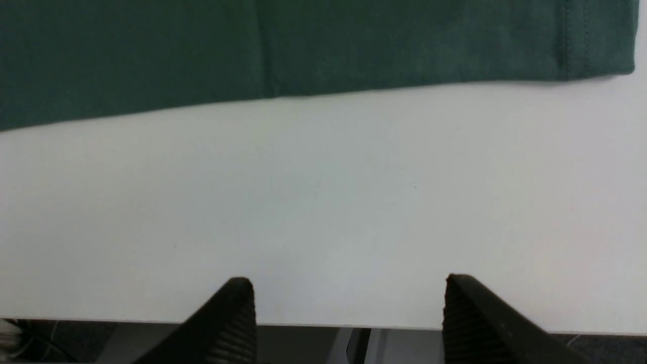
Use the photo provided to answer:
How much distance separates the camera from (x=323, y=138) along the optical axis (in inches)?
8.52

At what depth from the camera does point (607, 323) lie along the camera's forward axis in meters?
0.211

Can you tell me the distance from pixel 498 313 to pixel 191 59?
0.183m

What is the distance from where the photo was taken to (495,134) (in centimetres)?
20.0

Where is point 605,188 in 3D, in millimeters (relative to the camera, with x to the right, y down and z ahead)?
(116, -1, 197)

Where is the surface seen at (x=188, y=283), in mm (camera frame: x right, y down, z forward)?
(-80, 51, 253)

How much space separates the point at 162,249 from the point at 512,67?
0.645 feet

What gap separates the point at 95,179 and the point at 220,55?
0.100 meters

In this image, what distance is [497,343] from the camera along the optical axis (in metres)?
0.084

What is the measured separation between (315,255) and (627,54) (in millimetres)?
161

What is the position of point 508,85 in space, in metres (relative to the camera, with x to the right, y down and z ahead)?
(0.074, -0.044, 0.194)

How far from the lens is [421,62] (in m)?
0.197

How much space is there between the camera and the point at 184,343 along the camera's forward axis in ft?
0.272

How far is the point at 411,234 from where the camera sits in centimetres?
22.0

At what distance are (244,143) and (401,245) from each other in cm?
9.1

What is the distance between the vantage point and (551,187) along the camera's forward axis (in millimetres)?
201

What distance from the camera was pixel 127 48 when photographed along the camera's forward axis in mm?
224

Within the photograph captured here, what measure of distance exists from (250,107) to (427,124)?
8.4cm

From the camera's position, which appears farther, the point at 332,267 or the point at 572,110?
the point at 332,267

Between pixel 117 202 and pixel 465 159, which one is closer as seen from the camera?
pixel 465 159
